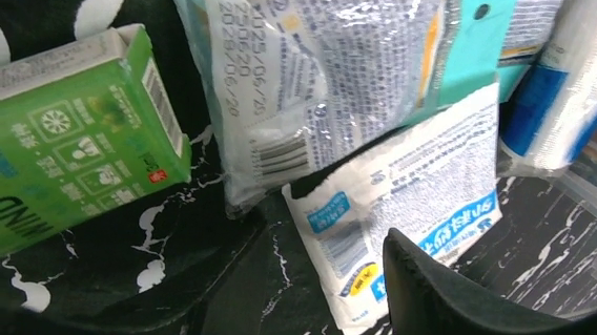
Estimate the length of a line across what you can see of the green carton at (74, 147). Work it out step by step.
True span ~ 3.4 cm
Endpoints: (39, 54), (100, 213)
Span in the image = sqrt((100 - 39)**2 + (213 - 54)**2) = 170 px
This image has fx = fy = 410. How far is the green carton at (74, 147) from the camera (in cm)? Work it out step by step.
Distance = focal length * true span / span in the image = 410 * 3.4 / 170 = 8.2 cm
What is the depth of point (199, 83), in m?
0.11
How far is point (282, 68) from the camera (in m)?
0.09
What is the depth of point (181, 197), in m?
0.13
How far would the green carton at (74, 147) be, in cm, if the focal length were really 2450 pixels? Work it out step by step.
Distance = focal length * true span / span in the image = 2450 * 3.4 / 170 = 49.0 cm
